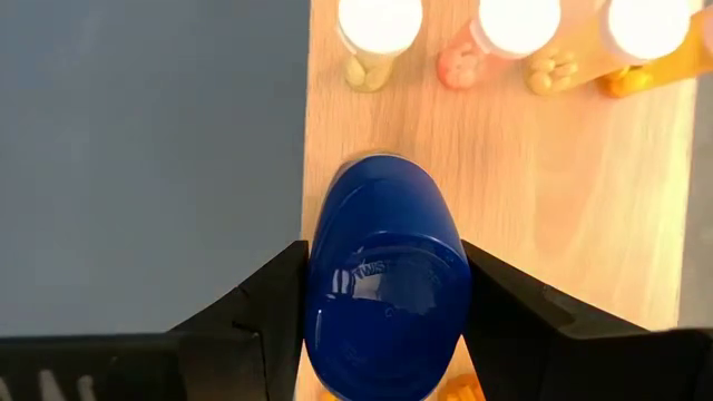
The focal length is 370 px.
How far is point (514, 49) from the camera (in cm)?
11.7
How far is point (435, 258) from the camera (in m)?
0.080
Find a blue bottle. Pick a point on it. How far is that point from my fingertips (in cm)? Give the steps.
Where the fingertips would meet: at (389, 262), depth ≈ 10.9 cm
Blue bottle: at (384, 283), depth ≈ 8.1 cm
Forward = object depth − fingertip depth = 8.1 − 10.9 = -2.8 cm
Right of the fingertips ≈ -0.4 cm
Down from the fingertips ≈ 0.0 cm
Straight-line distance = √(forward² + right² + down²) = √((-2.8)² + (-0.4)² + 0.0²) = 2.8 cm
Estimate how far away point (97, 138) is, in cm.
31.4
